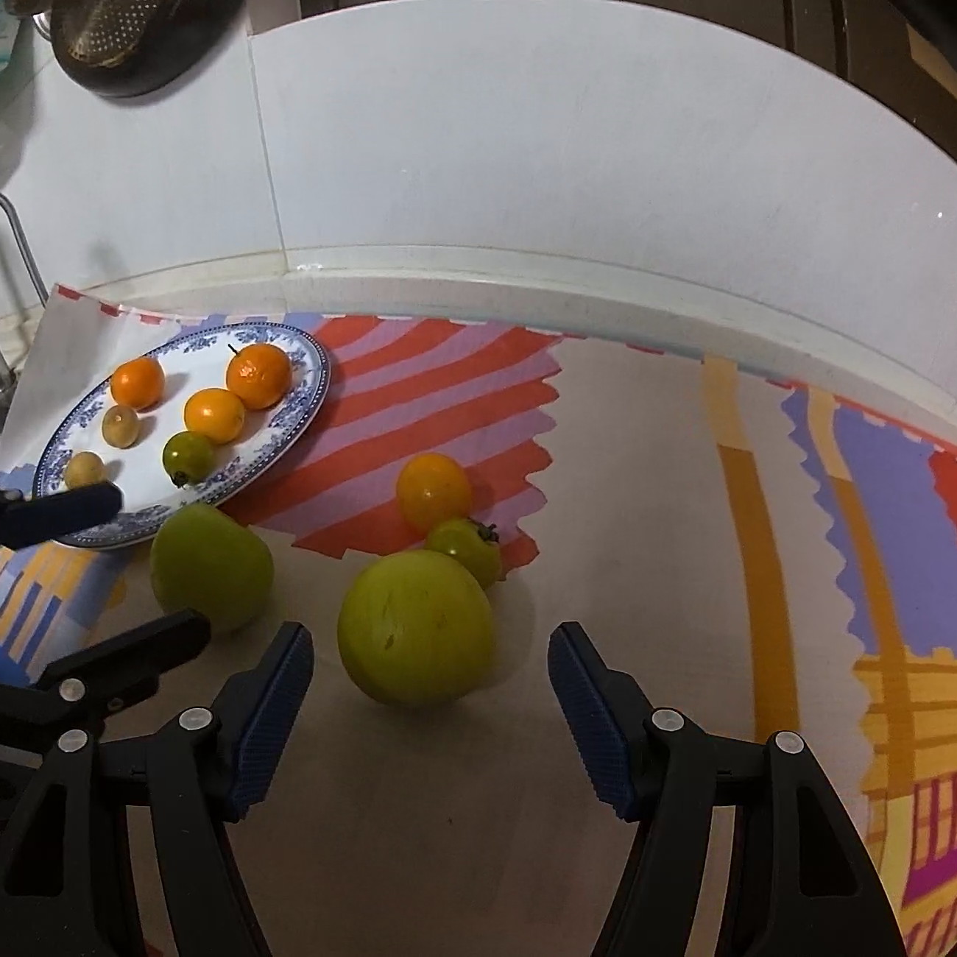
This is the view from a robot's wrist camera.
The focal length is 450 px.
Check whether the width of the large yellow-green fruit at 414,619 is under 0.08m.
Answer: yes
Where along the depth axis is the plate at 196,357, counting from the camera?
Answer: 30cm
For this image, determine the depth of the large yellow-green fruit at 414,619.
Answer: 12cm
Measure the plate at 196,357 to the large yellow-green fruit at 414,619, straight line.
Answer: 29cm
